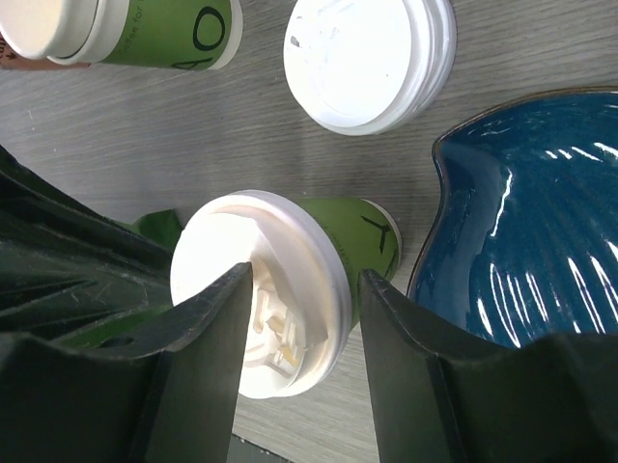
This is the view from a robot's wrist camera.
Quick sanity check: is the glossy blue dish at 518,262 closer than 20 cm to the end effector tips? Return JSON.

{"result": true}

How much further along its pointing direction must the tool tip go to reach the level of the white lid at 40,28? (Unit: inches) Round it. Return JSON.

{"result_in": 4}

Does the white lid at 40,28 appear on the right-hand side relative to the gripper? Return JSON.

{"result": false}

